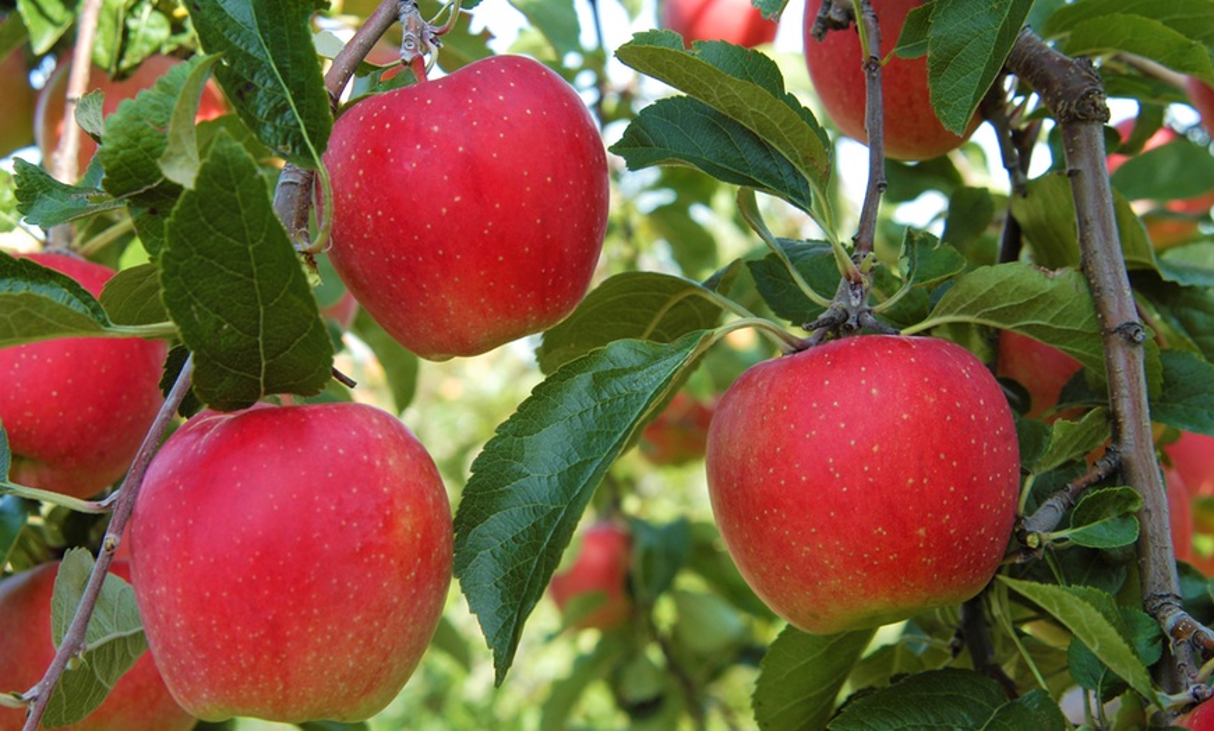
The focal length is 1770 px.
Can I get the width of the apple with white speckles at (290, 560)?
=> About 3.2 in across.
